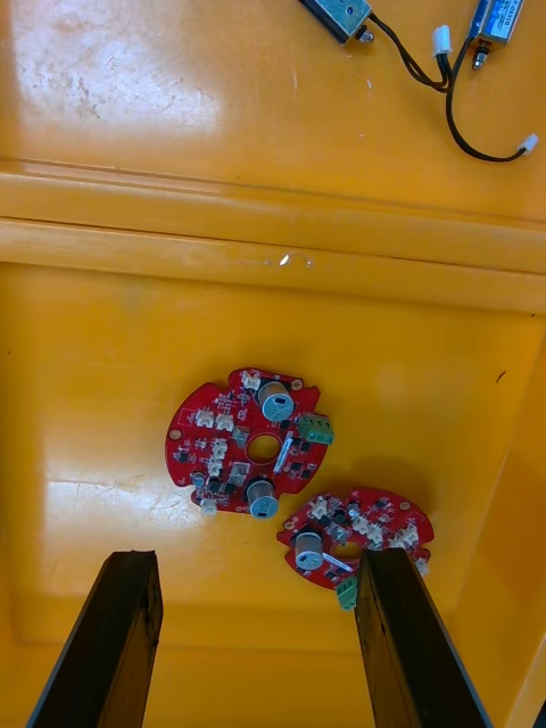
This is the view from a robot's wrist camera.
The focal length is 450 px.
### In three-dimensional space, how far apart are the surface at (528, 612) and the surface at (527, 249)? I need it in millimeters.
197 mm

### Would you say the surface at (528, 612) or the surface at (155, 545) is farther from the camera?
the surface at (155, 545)

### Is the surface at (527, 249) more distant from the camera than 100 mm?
yep

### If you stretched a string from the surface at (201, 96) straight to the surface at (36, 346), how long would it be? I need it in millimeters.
146 mm

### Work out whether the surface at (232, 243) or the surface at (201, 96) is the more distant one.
the surface at (201, 96)

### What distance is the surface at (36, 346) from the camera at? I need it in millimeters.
230 mm

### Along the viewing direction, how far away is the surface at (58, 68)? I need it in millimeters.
193 mm

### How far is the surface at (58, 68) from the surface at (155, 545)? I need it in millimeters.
260 mm

